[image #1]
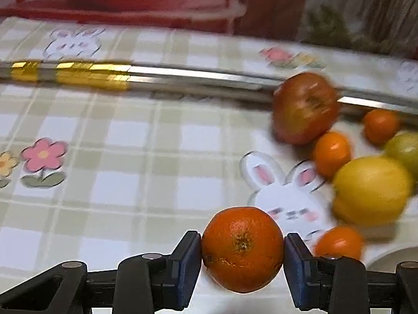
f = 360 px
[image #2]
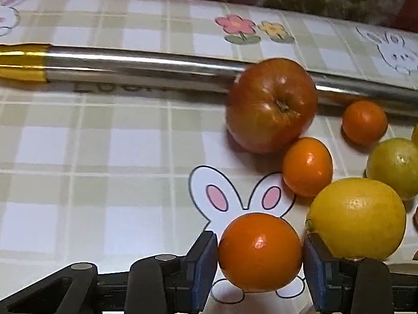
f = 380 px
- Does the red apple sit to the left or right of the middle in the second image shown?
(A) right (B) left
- A
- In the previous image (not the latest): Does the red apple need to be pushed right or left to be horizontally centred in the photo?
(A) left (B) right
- A
